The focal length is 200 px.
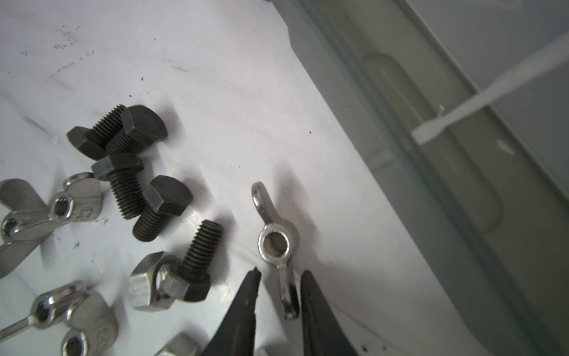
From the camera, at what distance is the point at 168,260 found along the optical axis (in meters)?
0.107

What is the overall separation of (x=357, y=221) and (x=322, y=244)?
2.1 centimetres

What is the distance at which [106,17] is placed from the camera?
0.155 metres

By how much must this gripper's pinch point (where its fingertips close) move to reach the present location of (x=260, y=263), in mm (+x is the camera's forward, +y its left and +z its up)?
(13, 8, 2)

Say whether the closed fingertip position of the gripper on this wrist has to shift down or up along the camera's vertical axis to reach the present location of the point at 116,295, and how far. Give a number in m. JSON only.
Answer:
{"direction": "down", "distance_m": 0.023}

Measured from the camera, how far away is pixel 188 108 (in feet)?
0.423

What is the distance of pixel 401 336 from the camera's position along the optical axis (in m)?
0.091

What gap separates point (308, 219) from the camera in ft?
0.348

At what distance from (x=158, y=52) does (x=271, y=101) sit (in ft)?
0.302

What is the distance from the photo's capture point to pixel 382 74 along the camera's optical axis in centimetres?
10.7

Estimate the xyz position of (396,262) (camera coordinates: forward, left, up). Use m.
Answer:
(0.096, -0.057, -0.043)

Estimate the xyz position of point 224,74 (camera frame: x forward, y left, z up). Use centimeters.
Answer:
(12.7, 3.4, 5.5)

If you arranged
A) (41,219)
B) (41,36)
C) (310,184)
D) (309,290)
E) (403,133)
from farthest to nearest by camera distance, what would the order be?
1. (41,36)
2. (41,219)
3. (310,184)
4. (309,290)
5. (403,133)

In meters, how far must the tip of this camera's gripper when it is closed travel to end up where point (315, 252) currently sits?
0.024

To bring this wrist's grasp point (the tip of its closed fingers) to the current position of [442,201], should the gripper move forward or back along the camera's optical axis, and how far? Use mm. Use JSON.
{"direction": "back", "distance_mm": 40}

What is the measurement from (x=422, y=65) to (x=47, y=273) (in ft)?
0.852

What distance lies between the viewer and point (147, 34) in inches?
5.69

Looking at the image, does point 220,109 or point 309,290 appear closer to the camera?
point 309,290

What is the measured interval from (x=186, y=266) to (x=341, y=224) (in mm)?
80

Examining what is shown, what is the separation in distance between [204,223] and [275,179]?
1.70 inches

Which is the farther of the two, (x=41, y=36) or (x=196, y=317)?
(x=41, y=36)

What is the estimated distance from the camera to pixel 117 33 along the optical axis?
0.151m

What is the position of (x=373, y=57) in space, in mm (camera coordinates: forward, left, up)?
(109, -53, 57)

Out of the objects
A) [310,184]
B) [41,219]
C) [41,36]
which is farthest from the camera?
[41,36]

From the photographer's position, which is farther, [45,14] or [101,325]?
[45,14]

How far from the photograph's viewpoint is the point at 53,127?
15.1 cm

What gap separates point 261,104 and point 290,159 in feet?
0.119
